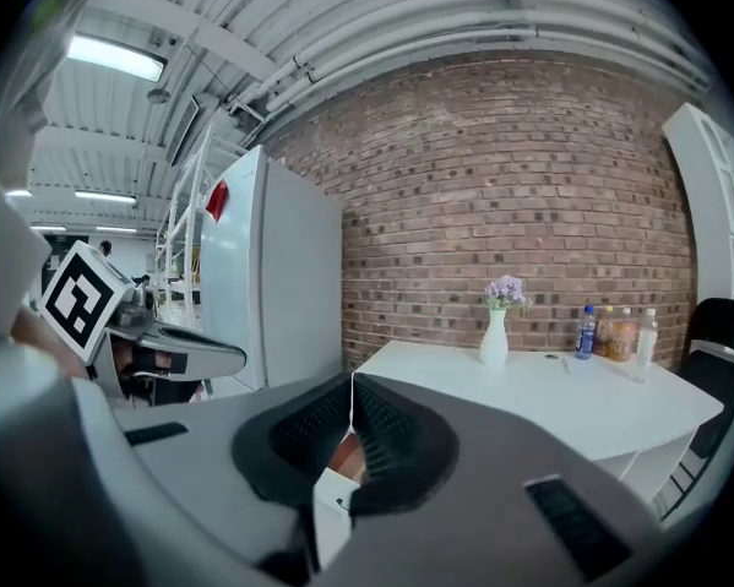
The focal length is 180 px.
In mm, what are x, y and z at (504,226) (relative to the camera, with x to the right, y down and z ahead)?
(599, -284, 676)

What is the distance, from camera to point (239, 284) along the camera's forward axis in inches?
20.42

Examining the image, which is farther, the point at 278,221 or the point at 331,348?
the point at 331,348

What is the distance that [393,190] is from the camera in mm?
883

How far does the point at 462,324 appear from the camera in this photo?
790 millimetres

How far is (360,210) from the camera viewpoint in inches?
38.54

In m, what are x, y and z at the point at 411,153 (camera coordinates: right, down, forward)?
(0.242, -0.733, 0.821)

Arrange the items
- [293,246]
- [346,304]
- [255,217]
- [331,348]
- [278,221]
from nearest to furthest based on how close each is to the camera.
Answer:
[255,217] → [278,221] → [293,246] → [331,348] → [346,304]

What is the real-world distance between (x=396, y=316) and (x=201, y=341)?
2.750 ft

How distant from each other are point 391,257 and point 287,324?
0.58m

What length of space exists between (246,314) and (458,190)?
1.00 metres

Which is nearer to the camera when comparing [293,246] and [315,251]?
[293,246]

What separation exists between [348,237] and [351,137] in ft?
2.24

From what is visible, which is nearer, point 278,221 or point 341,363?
point 278,221

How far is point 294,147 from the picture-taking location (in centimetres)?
120.0

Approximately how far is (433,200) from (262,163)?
74.1 cm

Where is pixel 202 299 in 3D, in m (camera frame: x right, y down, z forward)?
(-0.782, 0.039, 0.704)

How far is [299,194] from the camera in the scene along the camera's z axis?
0.67 metres

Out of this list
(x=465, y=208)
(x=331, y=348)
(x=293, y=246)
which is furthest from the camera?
(x=331, y=348)

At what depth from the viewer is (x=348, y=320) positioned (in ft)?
3.48

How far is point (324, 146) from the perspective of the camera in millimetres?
1067

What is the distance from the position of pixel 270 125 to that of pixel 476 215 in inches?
79.06

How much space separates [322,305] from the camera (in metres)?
0.85
